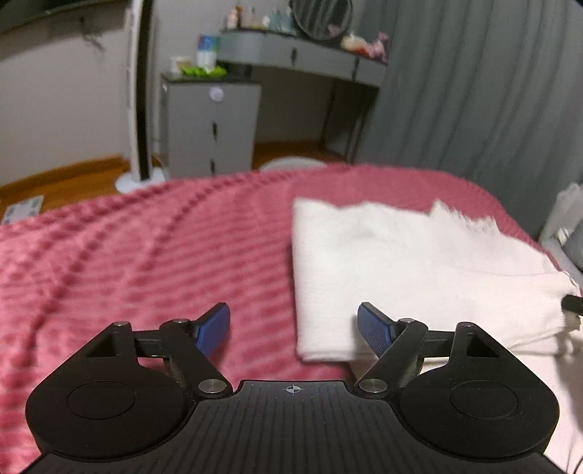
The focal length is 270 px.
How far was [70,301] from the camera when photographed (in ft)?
0.46

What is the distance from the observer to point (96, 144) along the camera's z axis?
1.07 metres

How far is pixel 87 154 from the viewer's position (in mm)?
1077

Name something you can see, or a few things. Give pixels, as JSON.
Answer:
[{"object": "bathroom scale", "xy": [24, 213]}, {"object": "round mirror", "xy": [321, 18]}]

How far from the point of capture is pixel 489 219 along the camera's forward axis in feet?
1.14

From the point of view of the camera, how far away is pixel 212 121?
0.99 m

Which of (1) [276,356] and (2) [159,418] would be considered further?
(1) [276,356]

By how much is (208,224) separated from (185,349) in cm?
17.2

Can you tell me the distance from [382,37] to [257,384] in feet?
5.62

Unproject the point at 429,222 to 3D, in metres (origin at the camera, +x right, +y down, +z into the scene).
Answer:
(0.175, -0.025, 0.324)

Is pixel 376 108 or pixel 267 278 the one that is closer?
pixel 267 278

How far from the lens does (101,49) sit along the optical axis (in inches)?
31.26

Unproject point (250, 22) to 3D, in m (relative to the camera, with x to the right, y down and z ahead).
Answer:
(-0.215, -1.073, 0.997)

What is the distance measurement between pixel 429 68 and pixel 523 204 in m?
0.78

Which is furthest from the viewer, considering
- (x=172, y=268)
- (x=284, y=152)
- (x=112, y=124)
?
(x=284, y=152)

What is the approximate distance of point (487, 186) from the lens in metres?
0.99

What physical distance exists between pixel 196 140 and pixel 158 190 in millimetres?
834

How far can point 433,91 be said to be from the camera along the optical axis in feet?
3.46
